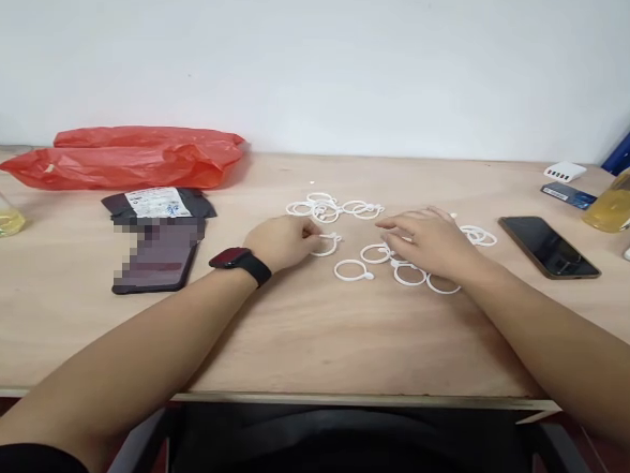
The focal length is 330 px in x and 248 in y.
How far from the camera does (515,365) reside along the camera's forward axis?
0.342m

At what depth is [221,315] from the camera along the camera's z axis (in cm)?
34.8

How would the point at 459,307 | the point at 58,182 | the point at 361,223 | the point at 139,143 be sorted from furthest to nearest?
the point at 139,143, the point at 58,182, the point at 361,223, the point at 459,307

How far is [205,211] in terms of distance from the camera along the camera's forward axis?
560 millimetres

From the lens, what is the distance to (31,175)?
0.597 metres

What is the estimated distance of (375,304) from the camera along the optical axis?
0.407 m

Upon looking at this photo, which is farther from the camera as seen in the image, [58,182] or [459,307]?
[58,182]

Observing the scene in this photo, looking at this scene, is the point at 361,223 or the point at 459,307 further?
the point at 361,223

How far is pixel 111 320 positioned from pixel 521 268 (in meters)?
0.528

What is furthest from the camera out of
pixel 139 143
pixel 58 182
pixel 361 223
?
pixel 139 143

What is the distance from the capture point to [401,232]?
0.421 metres

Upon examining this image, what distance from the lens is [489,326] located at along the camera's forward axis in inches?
14.84

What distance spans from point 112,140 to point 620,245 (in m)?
0.938

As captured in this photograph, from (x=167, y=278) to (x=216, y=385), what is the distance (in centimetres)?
17.6

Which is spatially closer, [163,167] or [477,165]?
[163,167]

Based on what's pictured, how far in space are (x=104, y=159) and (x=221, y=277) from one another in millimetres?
386

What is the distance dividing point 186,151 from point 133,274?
0.296m

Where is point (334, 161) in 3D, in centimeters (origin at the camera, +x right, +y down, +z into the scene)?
(4.6, -22.6, 71.4)

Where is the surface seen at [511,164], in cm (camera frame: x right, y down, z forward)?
(43.9, -21.3, 69.2)

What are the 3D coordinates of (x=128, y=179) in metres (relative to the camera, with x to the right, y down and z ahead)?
(-0.318, -0.134, 0.574)

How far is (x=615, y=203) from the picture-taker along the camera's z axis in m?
0.503

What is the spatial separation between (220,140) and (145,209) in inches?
9.55

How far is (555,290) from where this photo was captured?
1.382 feet
